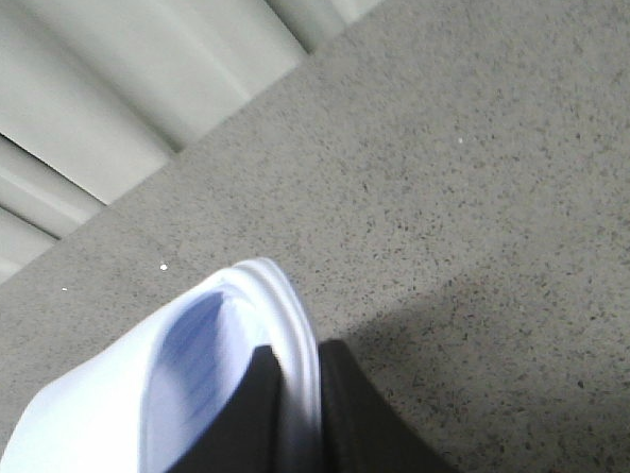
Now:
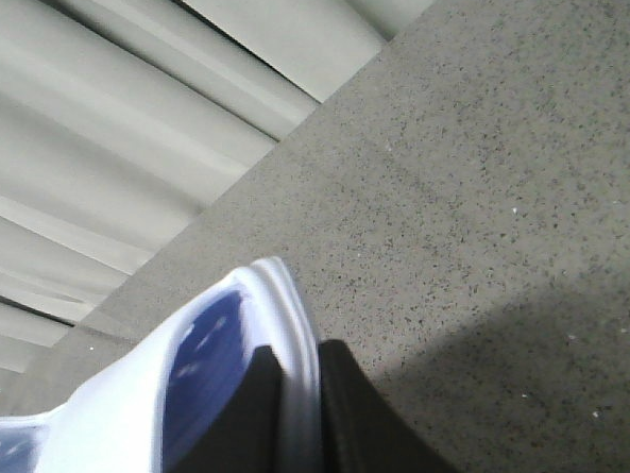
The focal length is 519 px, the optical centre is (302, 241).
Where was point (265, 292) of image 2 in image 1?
moved
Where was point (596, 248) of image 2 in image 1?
hidden
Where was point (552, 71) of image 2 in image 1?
[300, 214]
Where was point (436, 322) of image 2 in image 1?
hidden
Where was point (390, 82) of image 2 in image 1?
[171, 196]
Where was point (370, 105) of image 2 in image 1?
[151, 217]
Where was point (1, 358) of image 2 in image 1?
out of view
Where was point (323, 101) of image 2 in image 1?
[108, 204]
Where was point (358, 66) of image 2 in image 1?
[144, 174]
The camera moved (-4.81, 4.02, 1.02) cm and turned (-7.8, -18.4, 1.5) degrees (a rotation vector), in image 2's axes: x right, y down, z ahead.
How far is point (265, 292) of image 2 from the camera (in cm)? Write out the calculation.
Match in image 1: it moved, so can't triangulate
Depth ~ 15.1 cm
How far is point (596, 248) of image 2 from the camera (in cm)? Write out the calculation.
Match in image 1: hidden, so can't triangulate
Depth ~ 27.1 cm
